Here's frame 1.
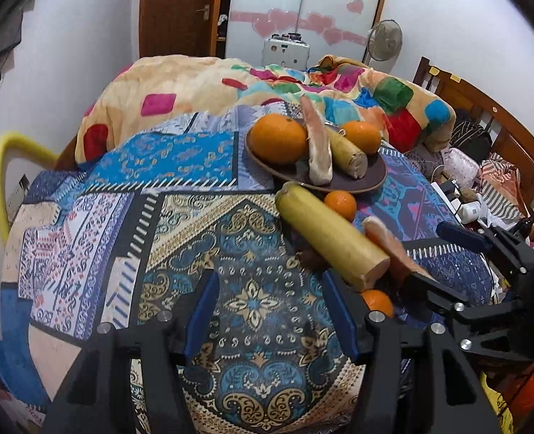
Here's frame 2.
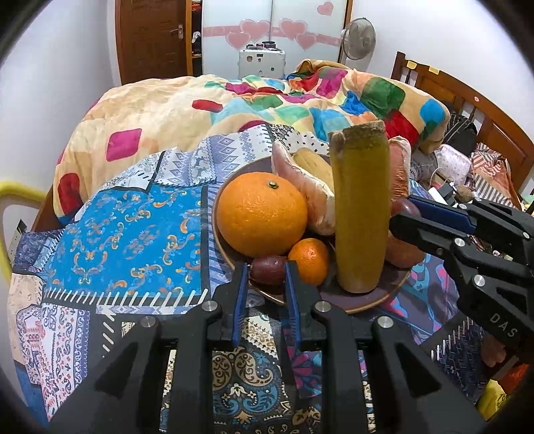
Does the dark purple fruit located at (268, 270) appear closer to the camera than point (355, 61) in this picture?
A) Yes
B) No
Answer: A
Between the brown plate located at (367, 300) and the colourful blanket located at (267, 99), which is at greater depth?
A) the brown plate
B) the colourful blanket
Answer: B
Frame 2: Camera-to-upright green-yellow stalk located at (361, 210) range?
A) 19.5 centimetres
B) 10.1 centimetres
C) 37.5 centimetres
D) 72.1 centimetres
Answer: B
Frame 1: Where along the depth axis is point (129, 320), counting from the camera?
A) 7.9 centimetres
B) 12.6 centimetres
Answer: B
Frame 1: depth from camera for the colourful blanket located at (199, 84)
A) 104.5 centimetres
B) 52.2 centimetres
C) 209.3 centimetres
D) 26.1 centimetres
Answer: B
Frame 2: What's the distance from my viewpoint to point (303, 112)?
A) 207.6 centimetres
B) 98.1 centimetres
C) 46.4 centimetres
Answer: C
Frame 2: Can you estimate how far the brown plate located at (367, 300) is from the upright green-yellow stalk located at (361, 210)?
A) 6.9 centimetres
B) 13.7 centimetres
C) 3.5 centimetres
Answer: A
